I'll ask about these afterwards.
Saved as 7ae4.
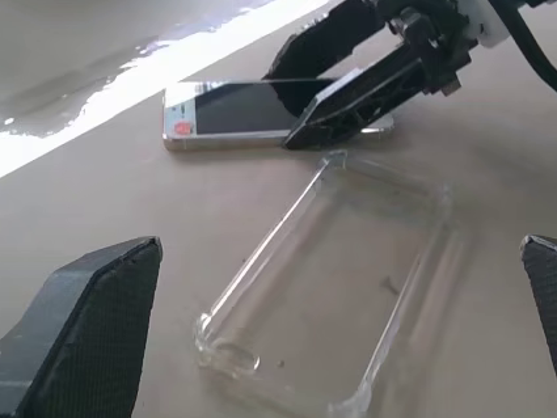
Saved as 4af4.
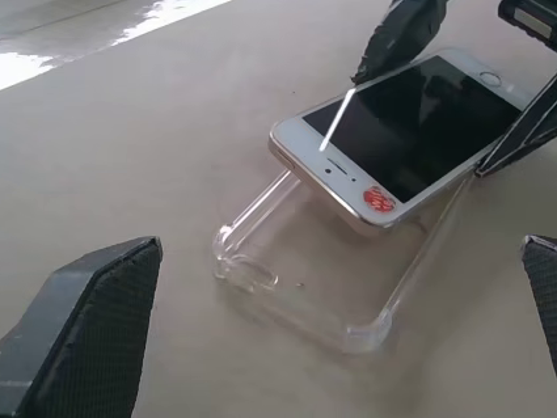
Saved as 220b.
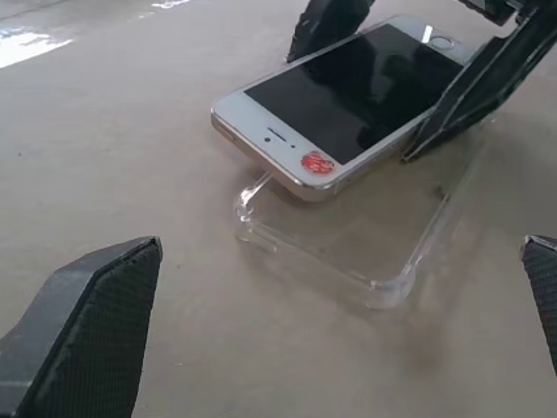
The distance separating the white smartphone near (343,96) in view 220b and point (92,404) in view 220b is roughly fifteen centimetres.
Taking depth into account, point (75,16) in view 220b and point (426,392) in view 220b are twenty-three centimetres apart.
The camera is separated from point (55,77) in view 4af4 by twenty-three centimetres.
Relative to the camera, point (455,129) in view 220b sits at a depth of nineteen centimetres.
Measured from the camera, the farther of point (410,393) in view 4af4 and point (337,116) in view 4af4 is point (337,116) in view 4af4.
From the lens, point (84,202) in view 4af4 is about eighteen centimetres away.
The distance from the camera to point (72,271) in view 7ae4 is eight centimetres.
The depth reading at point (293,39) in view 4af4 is twenty-seven centimetres.
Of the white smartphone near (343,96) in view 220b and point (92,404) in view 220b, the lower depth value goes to point (92,404) in view 220b.
